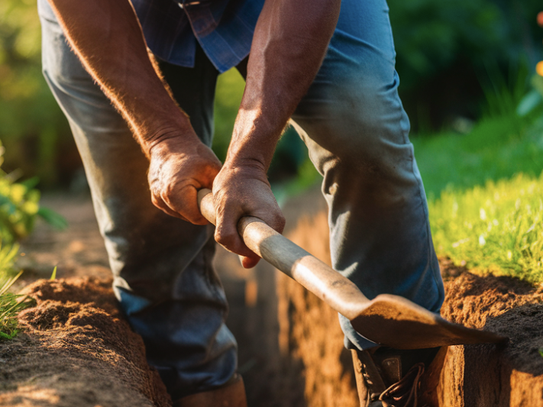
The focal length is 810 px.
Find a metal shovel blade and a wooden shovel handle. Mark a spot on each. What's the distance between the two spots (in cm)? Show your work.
Metal shovel blade: at (412, 327), depth ~ 107.0 cm
Wooden shovel handle: at (293, 261), depth ~ 107.3 cm
Difference across the image ~ 18.0 cm
Depth difference = 107.3 - 107.0 = 0.3 cm
Distance = sqrt(difference across the image**2 + depth difference**2) = sqrt(18.0**2 + 0.3**2) = 18.0 cm
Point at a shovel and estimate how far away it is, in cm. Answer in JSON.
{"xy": [347, 297], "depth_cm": 103.5}
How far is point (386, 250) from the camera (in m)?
1.238
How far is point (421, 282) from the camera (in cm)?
125.1
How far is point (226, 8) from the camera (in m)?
1.326
